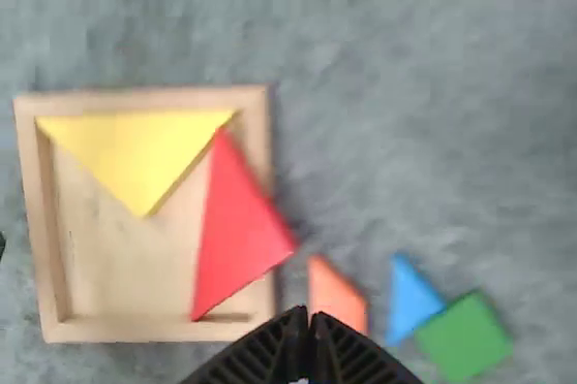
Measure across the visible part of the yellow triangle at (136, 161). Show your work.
Real size ≈ 5.0 cm
Opposite edges: (135, 111), (138, 218)
Apparent size = √((138 - 135)² + (218 - 111)²) = 107 px
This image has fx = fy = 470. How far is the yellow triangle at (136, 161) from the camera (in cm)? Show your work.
Distance = focal length · real size / apparent size = 470 · 5.0 / 107 = 22.0 cm
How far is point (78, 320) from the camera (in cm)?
24.0
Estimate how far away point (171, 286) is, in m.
0.235
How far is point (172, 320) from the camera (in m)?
0.232
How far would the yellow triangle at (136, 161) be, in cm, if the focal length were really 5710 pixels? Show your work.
Distance = focal length · real size / apparent size = 5710 · 5.0 / 107 = 266.8 cm
